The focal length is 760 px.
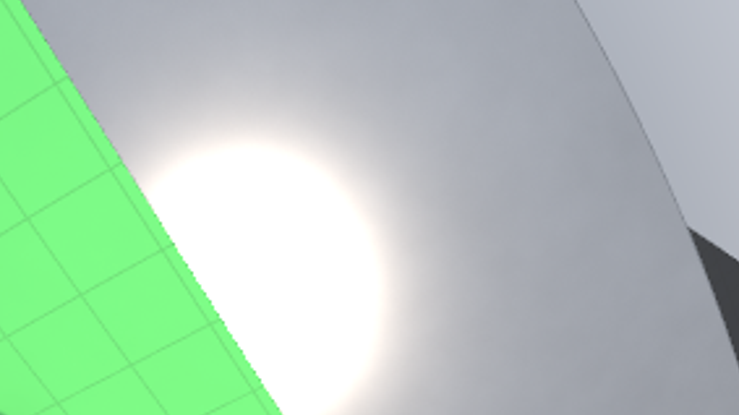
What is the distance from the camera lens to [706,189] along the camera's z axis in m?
0.741

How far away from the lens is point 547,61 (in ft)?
1.123

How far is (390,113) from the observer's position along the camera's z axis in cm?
33.3

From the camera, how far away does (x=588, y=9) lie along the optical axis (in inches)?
28.48

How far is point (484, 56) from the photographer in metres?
0.334

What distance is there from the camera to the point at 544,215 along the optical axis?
369 mm

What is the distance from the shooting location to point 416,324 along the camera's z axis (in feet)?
1.221

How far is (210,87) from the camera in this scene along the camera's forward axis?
1.016ft

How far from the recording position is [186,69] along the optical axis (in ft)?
1.000
